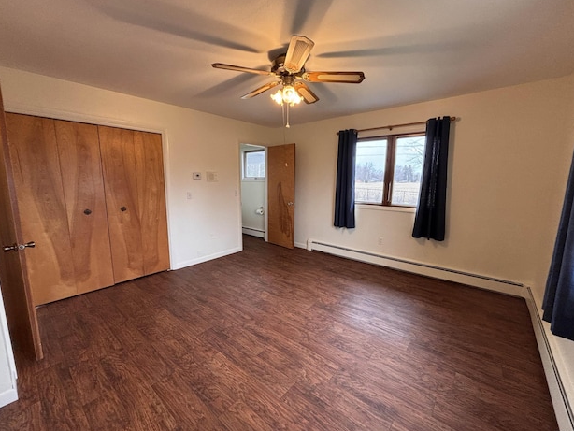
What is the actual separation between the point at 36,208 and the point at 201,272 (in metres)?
1.87

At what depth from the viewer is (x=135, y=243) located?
310 cm

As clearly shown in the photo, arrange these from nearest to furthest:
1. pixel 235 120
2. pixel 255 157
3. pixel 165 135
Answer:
1. pixel 165 135
2. pixel 235 120
3. pixel 255 157

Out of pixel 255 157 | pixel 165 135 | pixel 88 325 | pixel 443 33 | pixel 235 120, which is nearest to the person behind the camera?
pixel 443 33

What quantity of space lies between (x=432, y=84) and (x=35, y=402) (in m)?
4.12

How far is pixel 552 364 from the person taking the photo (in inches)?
60.1

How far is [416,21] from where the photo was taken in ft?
4.92

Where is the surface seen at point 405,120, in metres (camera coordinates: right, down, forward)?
(1.64, -1.32, 3.24)

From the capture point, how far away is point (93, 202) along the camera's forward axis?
272 centimetres

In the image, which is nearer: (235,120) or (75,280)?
(75,280)

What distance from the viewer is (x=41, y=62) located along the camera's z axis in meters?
2.05

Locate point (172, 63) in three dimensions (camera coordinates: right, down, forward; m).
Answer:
(-1.01, -1.34, 2.07)

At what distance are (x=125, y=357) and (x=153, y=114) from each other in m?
2.79

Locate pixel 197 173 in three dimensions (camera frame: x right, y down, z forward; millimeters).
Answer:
(-1369, -644, 3590)

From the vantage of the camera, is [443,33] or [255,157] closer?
[443,33]

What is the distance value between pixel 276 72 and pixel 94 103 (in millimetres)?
2194

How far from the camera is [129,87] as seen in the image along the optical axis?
103 inches

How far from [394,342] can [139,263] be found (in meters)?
3.17

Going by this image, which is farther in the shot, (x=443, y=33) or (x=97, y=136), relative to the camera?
(x=97, y=136)

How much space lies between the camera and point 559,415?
129 cm

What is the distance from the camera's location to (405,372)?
64.9 inches

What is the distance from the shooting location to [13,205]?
1515 mm

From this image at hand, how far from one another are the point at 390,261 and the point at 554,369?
2.08 metres
